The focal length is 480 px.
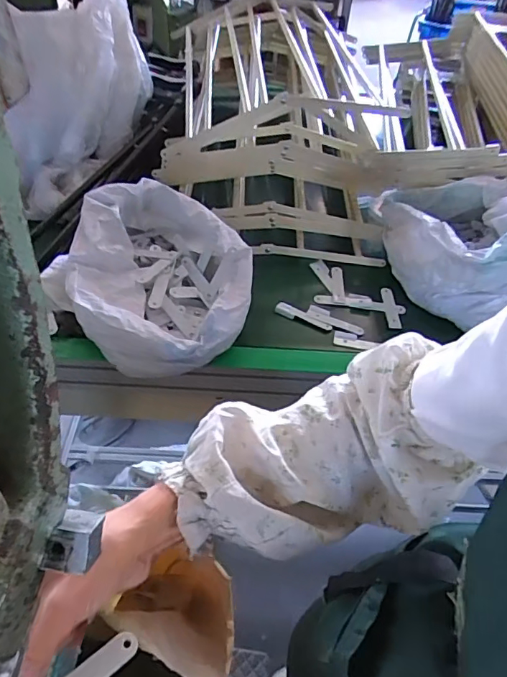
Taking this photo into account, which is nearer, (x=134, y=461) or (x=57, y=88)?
(x=57, y=88)

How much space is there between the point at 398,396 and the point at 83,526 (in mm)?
231

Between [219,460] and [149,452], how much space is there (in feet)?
3.745

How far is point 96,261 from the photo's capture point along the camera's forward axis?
0.713 meters

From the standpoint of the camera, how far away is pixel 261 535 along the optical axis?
0.332 meters

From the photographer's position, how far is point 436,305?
806 mm

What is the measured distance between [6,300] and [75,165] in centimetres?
92.0

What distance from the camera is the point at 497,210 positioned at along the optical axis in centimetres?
76.3

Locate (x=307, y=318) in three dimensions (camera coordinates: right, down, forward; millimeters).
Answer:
(90, -33, 803)

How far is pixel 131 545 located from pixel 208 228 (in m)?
0.564

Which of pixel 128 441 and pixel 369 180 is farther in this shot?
pixel 128 441

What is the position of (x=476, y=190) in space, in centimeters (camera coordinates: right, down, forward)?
(38.2, -25.3, 82.8)

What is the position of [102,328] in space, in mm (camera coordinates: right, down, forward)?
(-209, -13, 669)

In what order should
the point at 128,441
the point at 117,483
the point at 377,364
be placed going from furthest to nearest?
1. the point at 128,441
2. the point at 117,483
3. the point at 377,364

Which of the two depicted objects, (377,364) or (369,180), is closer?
(377,364)

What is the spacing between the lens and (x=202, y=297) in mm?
757

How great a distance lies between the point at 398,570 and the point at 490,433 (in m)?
0.223

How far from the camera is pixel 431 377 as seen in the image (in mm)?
326

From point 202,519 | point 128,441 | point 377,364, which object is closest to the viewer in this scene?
point 202,519

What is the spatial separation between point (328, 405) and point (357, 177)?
2.098 feet

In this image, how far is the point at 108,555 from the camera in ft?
0.953

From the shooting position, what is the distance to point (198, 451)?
337mm

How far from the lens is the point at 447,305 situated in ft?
2.593
